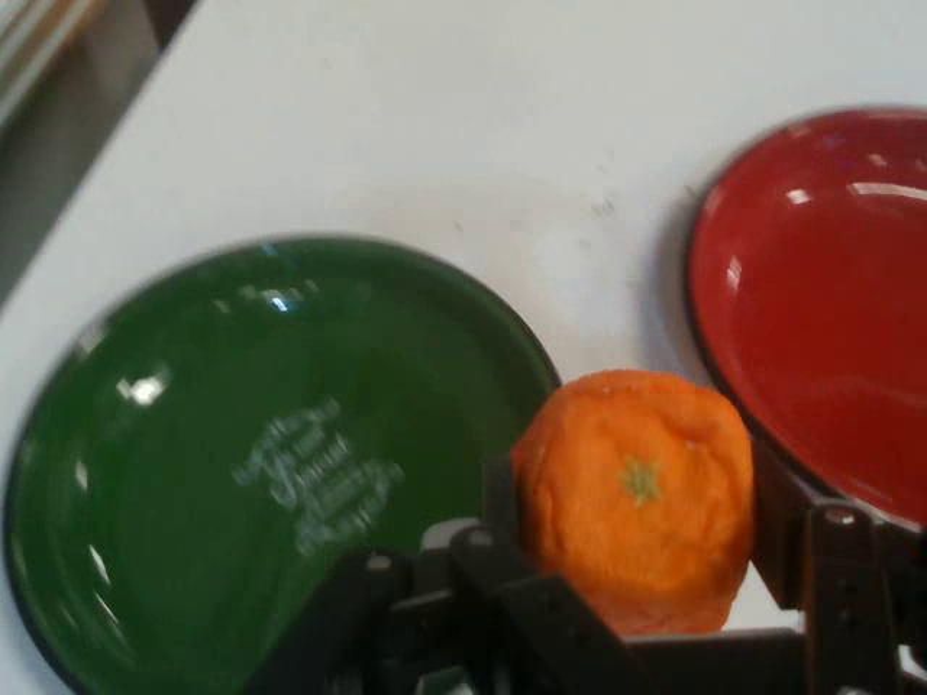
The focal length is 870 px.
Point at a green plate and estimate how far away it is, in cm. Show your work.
Pixel: (174, 478)
Edges: (22, 615), (473, 280)
Apparent size = √((473 − 22)² + (615 − 280)²) = 562 px
Real size ≈ 22.2 cm
Distance = focal length × real size / apparent size = 870 × 22.2 / 562 = 34.4 cm
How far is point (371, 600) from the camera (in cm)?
12.2
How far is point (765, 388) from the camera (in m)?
0.401
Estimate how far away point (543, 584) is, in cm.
11.4
